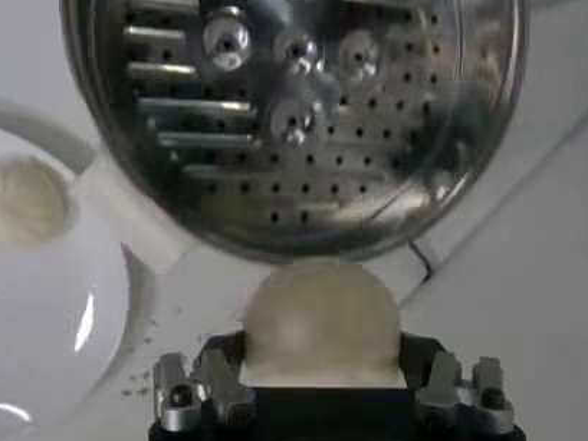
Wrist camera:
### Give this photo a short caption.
Gripper holding a bun beside a steamer

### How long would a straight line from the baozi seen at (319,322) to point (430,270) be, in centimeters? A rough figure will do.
About 41cm, straight-line.

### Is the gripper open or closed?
Closed around a pale bun

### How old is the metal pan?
The photo can't show how old it is.

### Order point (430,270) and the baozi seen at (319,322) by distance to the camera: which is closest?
The closer one is the baozi seen at (319,322).

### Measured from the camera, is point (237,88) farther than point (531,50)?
no

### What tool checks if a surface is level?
A spirit level

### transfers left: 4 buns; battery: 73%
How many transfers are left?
4 buns

